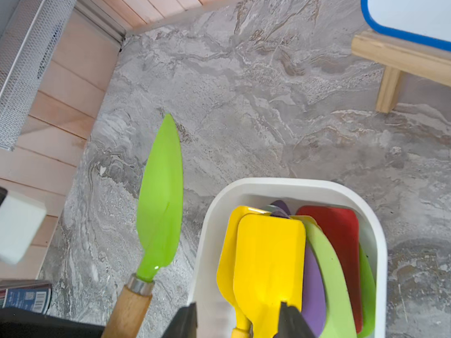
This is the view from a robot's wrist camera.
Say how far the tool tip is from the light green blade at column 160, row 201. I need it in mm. 117
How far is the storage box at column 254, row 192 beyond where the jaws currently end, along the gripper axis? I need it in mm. 176
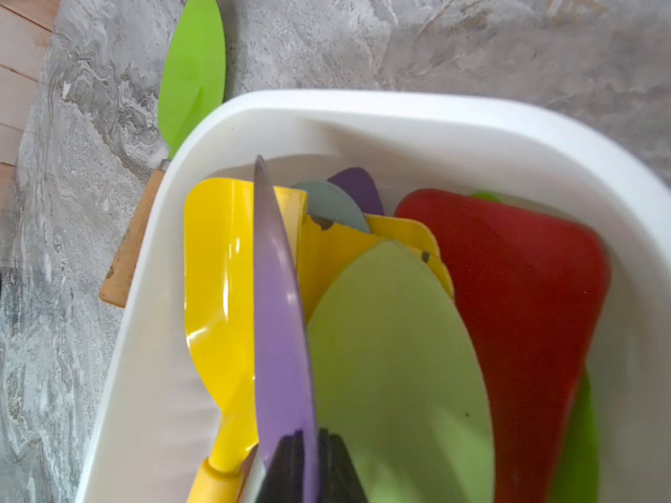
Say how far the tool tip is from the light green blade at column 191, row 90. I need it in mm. 224
